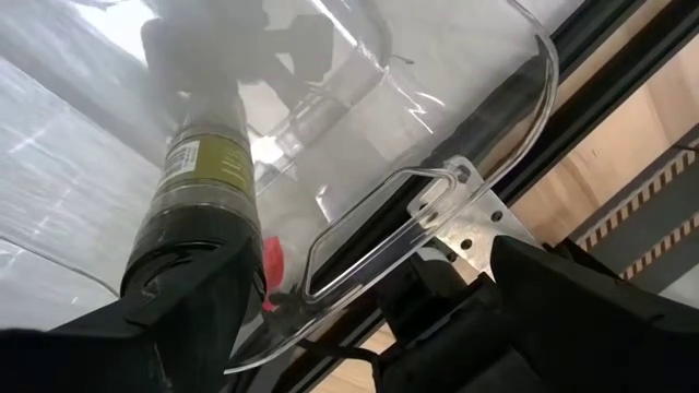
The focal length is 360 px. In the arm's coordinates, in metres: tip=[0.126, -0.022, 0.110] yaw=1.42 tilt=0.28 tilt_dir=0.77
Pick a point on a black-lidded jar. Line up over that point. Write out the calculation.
Black-lidded jar: at (201, 207)
Going straight down, the gripper lands at: (318, 124)
Gap right in the picture ≈ -0.055 m
Gap up in the picture ≈ 0.005 m, after correcting for the viewing angle (in raw pixels, the point is below the landing spot)
Picture right, in the arm's axes = (cos(yaw), sin(yaw)) = (cos(1.42), sin(1.42)) = (0.150, 0.989)
Picture up, in the arm's axes = (-sin(yaw), cos(yaw)) = (-0.989, 0.150)
Move = gap right × picture right + gap up × picture up = -0.055 × (0.150, 0.989) + 0.005 × (-0.989, 0.150) = (-0.013, -0.054) m
Goal = tip + move = (0.126, -0.022) + (-0.013, -0.054) = (0.113, -0.076) m
Distance to move = √((-0.013)² + (-0.054)²) = 0.056 m
Lined up before moving (within 0.02 m)? 0.056 ≥ 0.02, so no
